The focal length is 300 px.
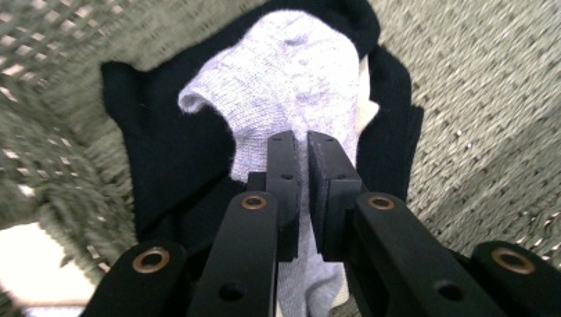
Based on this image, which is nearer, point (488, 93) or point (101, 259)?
point (101, 259)

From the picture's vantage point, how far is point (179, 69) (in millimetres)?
173

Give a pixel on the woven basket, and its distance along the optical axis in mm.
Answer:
(485, 96), 185 mm

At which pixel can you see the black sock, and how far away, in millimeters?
[159,151], 162 millimeters

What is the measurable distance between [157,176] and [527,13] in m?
0.244

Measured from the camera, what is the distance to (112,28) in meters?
0.181

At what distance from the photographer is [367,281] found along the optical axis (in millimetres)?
73

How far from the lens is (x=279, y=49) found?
11.9cm

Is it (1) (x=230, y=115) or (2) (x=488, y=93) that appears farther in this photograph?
(2) (x=488, y=93)

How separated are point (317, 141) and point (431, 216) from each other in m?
0.118

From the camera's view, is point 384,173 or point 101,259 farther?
point 384,173

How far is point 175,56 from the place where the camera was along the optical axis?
7.05 inches

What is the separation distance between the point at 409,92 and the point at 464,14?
0.231ft

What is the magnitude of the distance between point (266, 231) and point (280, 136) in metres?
0.051

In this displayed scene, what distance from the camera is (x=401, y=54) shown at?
18.5 centimetres

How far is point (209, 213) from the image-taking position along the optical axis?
6.25 inches

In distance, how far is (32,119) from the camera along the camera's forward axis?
0.153 meters

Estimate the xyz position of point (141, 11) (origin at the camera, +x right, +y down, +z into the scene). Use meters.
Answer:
(-0.085, -0.090, 0.183)

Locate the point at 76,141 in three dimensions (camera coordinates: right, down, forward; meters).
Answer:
(-0.121, -0.010, 0.176)
